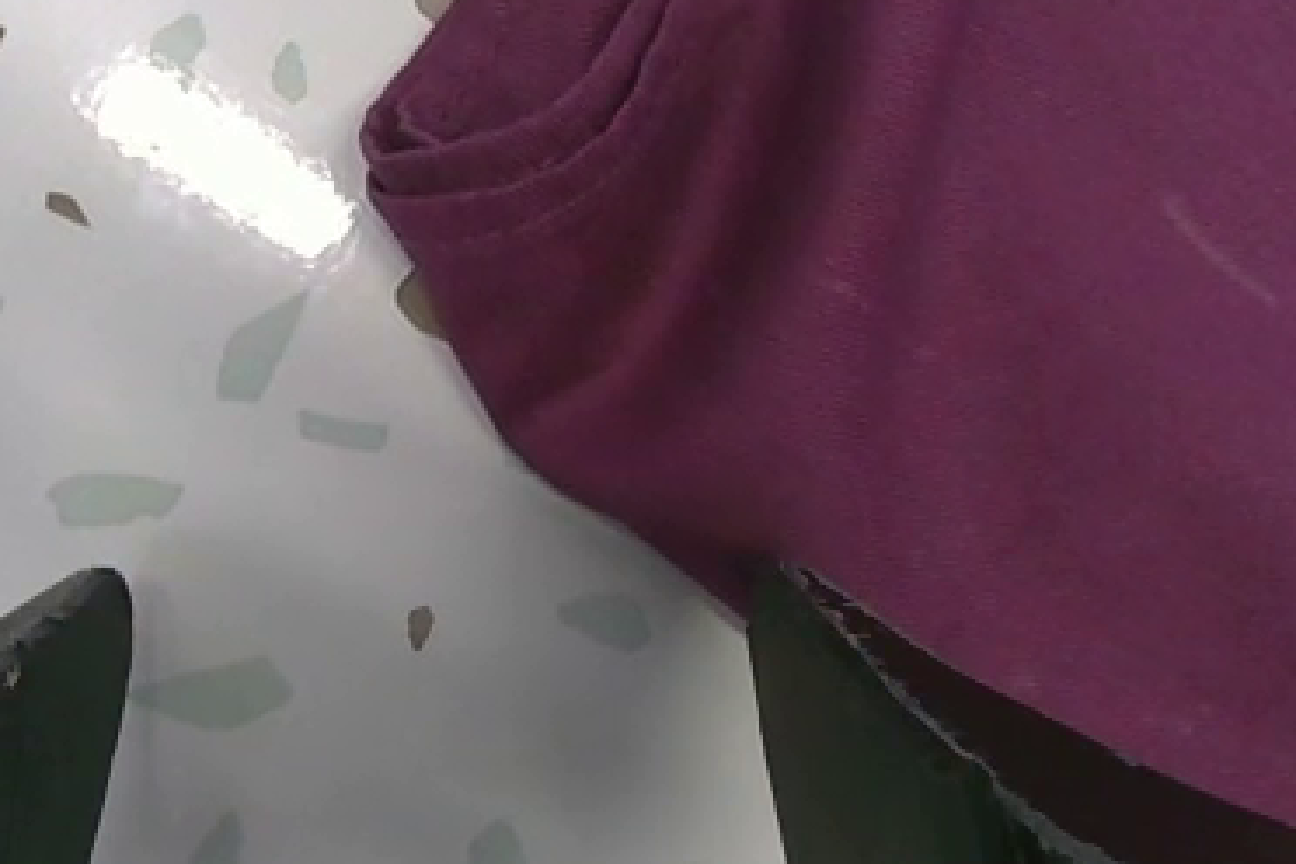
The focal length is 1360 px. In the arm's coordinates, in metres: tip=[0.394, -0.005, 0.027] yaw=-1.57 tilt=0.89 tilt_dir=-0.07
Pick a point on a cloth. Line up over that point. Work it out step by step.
Cloth: at (994, 165)
Spot straight below the gripper: (437, 581)
Gap right in the image ≈ 0.066 m
Gap up in the image ≈ 0.050 m
Image right, in the arm's axes = (cos(yaw), sin(yaw)) = (cos(-1.57), sin(-1.57)) = (0.001, -1.000)
Image up, in the arm's axes = (-sin(yaw), cos(yaw)) = (1.000, 0.001)
Move = gap right * image right + gap up * image up = 0.066 * (0.001, -1.000) + 0.050 * (1.000, 0.001) = (0.050, -0.066) m
Target = tip + move = (0.394, -0.005) + (0.050, -0.066) = (0.444, -0.071) m
Distance to move = sqrt(0.050^2 + (-0.066)^2) = 0.083 m
Lined up before moving (within 0.02 m)? 0.083 >= 0.02, so no
